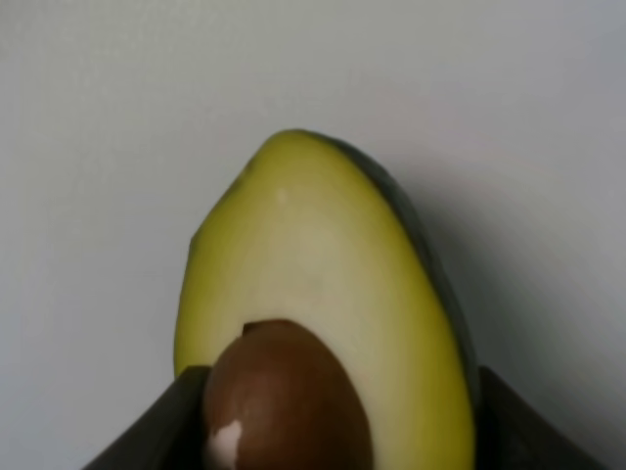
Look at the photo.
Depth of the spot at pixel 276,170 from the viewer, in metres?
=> 0.100m
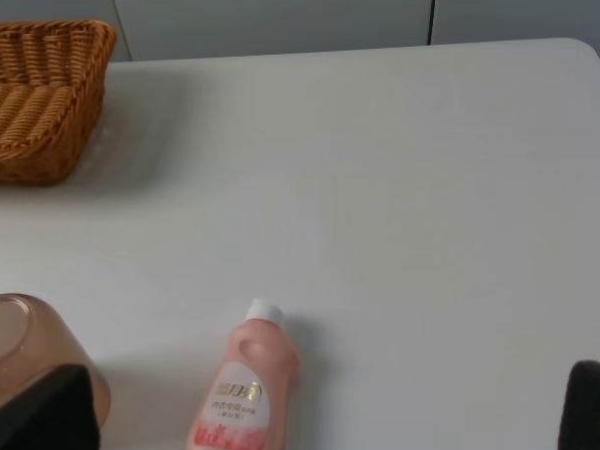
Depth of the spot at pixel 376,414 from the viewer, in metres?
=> 0.374m
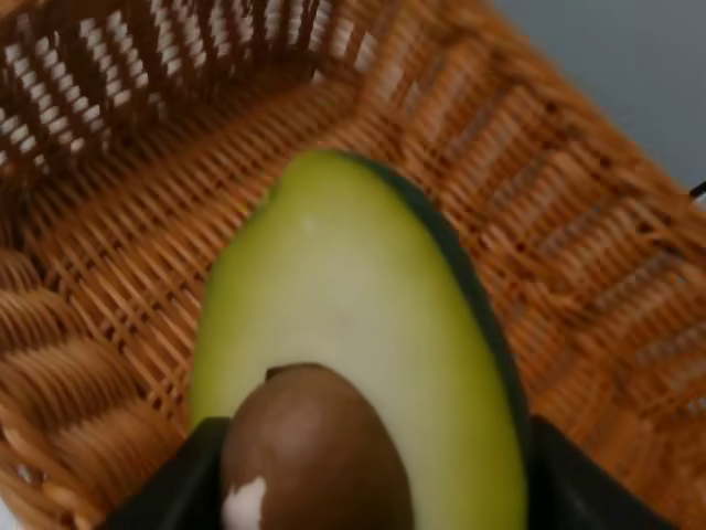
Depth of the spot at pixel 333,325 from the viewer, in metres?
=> 0.095m
